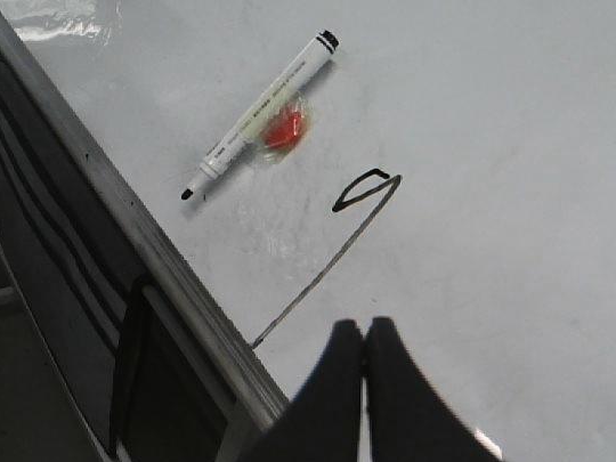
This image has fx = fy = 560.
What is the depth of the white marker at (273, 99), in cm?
36.7
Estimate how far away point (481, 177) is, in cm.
31.2
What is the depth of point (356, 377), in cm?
8.7
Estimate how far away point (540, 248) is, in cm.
28.8
